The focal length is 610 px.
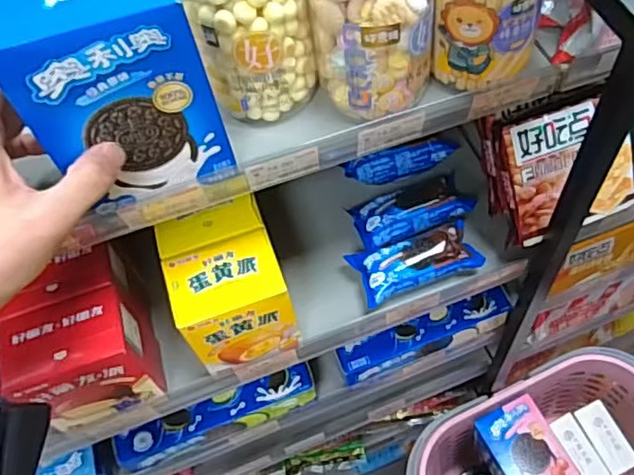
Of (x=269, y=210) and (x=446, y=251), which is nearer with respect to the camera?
(x=446, y=251)

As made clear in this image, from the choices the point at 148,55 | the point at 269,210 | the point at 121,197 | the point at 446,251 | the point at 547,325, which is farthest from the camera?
the point at 547,325

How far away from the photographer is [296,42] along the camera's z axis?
0.41 meters

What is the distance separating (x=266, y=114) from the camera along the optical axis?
442 mm

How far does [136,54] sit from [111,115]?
42 mm

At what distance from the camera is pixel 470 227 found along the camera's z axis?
63.1cm

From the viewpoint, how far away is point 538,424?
2.802 feet

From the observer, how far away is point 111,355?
1.549 ft

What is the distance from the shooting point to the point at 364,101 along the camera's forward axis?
1.368 ft

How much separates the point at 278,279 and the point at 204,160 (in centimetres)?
12.5

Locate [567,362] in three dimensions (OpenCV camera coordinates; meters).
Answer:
(0.396, 0.197, 0.907)

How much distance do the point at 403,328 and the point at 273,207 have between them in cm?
20.7

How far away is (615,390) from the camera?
93.0 centimetres

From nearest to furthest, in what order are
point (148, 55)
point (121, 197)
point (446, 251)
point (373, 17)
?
1. point (148, 55)
2. point (373, 17)
3. point (121, 197)
4. point (446, 251)

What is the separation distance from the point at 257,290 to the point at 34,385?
17.1 centimetres

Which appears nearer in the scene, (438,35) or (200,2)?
(200,2)

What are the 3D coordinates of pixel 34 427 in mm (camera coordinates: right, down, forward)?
(-170, 117, 399)

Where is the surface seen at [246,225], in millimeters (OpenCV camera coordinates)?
(-56, -10, 516)

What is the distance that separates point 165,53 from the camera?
1.102ft

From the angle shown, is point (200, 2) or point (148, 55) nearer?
point (148, 55)

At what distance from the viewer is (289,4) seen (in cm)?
38.4

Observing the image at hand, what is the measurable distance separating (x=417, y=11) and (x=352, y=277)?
0.29 m

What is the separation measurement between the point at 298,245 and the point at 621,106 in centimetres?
34.4
